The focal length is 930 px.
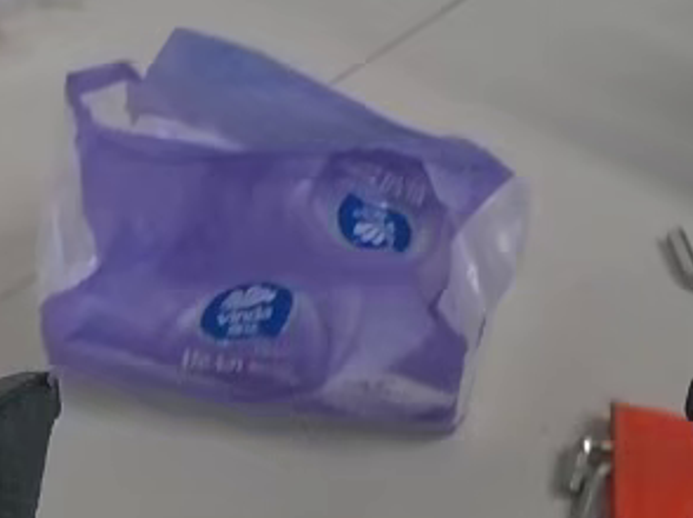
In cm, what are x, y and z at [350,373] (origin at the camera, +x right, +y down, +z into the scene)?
(0.1, 3.0, 24.1)

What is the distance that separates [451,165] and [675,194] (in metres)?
0.108

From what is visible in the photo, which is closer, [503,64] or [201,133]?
[201,133]

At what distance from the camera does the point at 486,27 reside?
1.366ft

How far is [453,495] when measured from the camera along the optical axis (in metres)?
0.236

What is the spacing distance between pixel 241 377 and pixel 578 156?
0.165 meters

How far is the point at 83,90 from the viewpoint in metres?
0.277

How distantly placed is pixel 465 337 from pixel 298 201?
5.9 cm

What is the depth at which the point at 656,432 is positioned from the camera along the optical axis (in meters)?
0.244

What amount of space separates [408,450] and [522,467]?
0.098ft

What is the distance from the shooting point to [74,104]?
27.4 centimetres

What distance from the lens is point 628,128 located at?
1.176ft

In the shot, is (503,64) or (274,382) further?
(503,64)

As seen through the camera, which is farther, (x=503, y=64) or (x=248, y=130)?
(x=503, y=64)

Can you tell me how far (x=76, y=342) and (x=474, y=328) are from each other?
108 mm

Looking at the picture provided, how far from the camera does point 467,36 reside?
1.349ft

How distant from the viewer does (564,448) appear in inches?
9.74

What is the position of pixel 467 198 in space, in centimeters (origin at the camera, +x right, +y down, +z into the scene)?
(3.2, -1.6, 25.4)

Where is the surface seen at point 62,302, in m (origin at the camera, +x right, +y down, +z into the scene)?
(-0.078, 0.012, 0.250)

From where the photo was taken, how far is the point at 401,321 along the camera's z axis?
243mm
